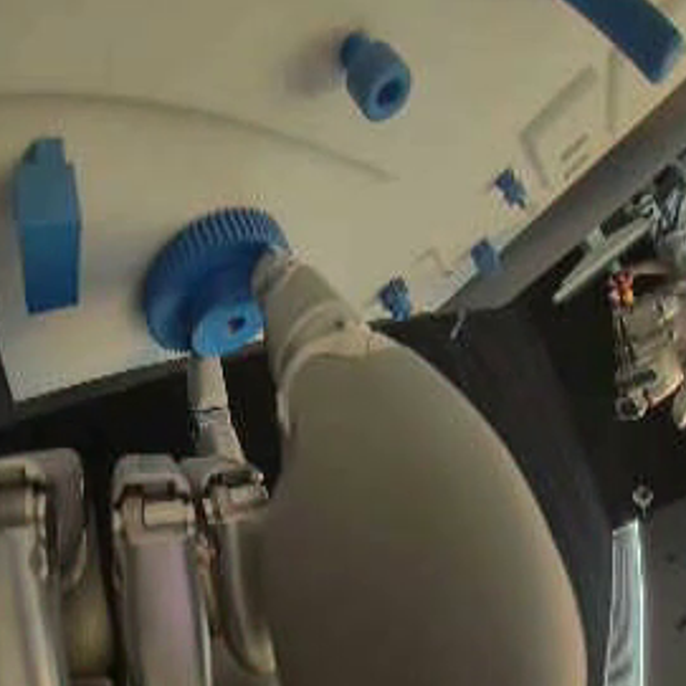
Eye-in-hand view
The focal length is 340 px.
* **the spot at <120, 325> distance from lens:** 11.3 cm
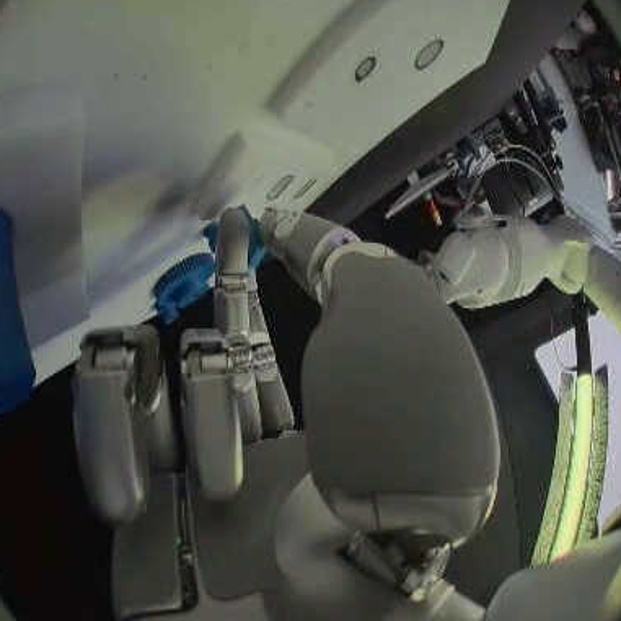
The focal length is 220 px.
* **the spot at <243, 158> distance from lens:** 9.9 cm
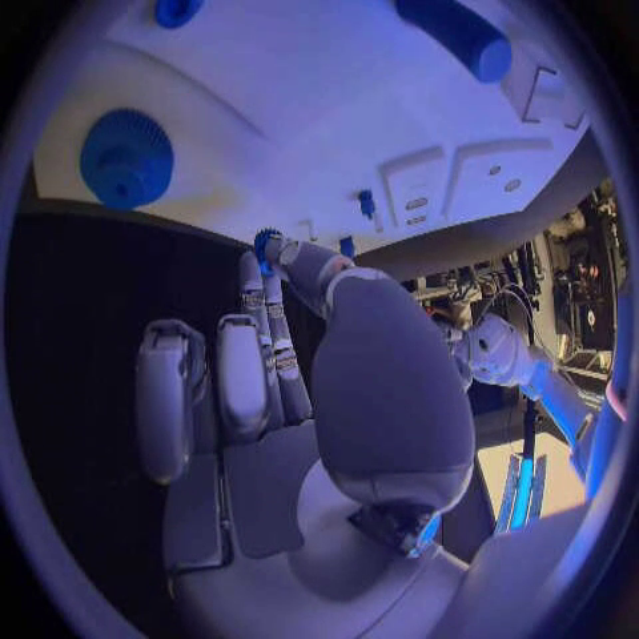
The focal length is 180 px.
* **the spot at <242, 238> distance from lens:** 18.7 cm
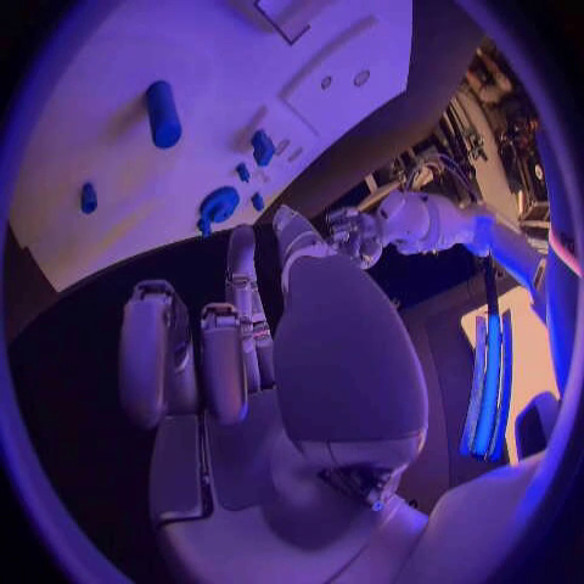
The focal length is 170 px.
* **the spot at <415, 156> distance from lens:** 79.0 cm
